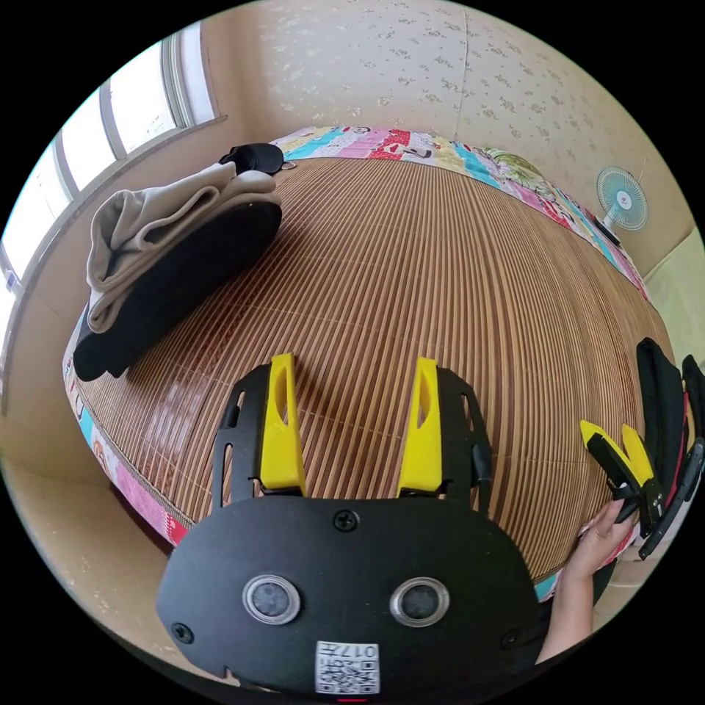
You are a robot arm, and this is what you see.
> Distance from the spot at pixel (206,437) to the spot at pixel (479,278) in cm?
Approximately 34.3 centimetres
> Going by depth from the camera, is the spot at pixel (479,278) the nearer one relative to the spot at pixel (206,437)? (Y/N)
N
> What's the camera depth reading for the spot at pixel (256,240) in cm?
Approximately 22.9 centimetres
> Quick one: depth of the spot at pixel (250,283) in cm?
Approximately 22.4 centimetres
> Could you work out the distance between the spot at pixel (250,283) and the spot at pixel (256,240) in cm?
Approximately 6.4 centimetres
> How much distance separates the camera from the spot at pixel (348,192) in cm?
Approximately 32.1 centimetres
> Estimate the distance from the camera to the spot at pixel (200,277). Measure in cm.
Approximately 19.7 centimetres
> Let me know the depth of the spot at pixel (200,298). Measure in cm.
Approximately 21.4 centimetres
